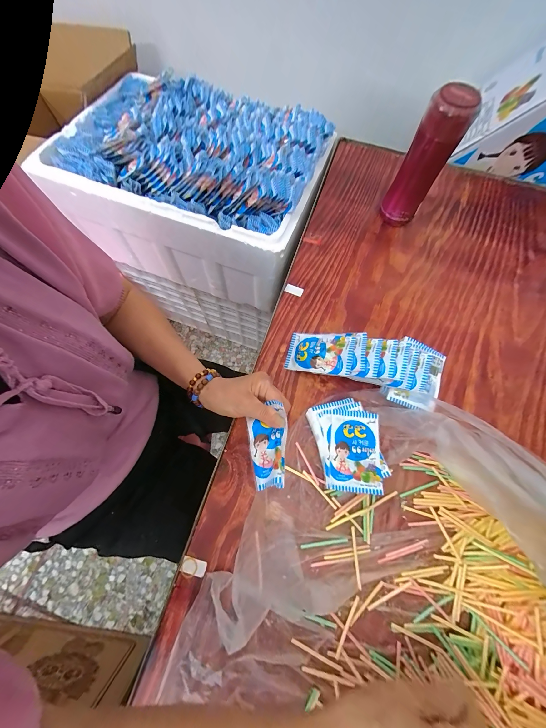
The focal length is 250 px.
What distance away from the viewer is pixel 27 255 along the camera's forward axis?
7.70 inches

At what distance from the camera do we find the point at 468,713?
213 mm

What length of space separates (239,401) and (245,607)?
241 mm

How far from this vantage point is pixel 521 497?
0.23 metres

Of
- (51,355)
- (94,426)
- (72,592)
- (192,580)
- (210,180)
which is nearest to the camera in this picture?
(51,355)

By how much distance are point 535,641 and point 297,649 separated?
0.25 m

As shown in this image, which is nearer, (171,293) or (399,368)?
(399,368)

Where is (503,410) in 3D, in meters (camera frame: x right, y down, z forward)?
(0.367, 0.074, 0.391)

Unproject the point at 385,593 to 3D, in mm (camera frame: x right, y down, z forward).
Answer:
(141, 287, 307)

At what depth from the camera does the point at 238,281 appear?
57.6 cm

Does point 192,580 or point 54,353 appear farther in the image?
point 192,580

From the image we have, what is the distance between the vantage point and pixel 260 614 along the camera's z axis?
0.29 m

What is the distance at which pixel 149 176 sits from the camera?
516 millimetres

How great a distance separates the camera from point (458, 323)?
0.43 m

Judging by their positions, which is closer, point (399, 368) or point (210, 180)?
point (399, 368)

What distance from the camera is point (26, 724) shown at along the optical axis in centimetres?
16.1

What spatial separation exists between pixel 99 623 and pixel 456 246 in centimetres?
139.2

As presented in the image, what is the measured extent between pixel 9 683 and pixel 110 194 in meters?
0.65

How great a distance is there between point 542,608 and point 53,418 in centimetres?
53.7

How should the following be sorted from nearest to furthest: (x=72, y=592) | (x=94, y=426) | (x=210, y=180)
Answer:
(x=94, y=426) < (x=210, y=180) < (x=72, y=592)

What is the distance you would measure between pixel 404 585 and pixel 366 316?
0.39m

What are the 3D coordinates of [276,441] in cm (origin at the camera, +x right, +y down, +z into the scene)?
(0.4, 9.1, 28.6)

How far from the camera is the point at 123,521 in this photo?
412 millimetres
